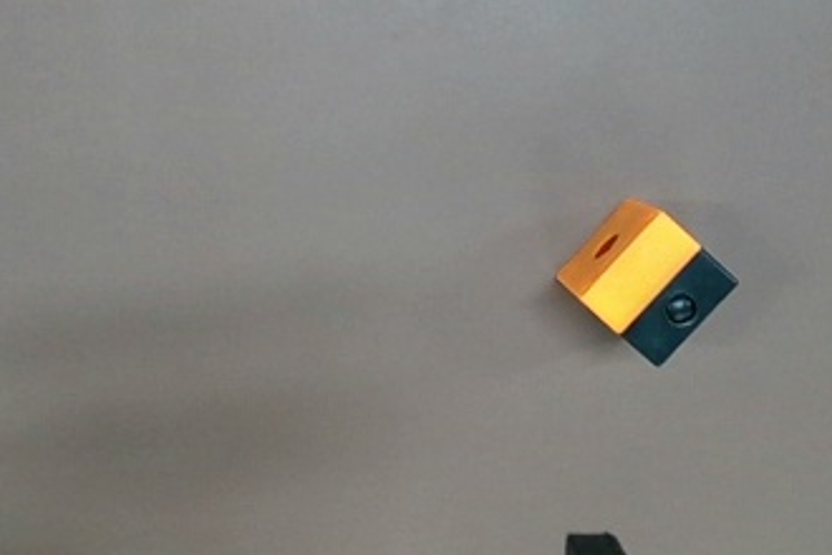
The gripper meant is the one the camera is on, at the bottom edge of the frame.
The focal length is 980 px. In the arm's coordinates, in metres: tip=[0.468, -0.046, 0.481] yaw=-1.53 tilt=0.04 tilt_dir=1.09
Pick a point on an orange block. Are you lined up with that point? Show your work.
Orange block: pixel (644, 283)
Where the gripper would land: (347, 217)
Gap right in the image ≈ 0.175 m
Gap up in the image ≈ -0.032 m
Image right, in the arm's axes = (cos(yaw), sin(yaw)) = (cos(-1.53), sin(-1.53)) = (0.041, -0.999)
Image up, in the arm's axes = (-sin(yaw), cos(yaw)) = (0.999, 0.041)
Move = gap right * image right + gap up * image up = 0.175 * (0.041, -0.999) + (-0.032) * (0.999, 0.041) = (-0.025, -0.176) m
Goal = tip + move = (0.468, -0.046) + (-0.025, -0.176) = (0.443, -0.222) m
Distance to move = sqrt((-0.025)^2 + (-0.176)^2) = 0.178 m
Lined up (within 0.02 m)? 0.178 >= 0.02, so no
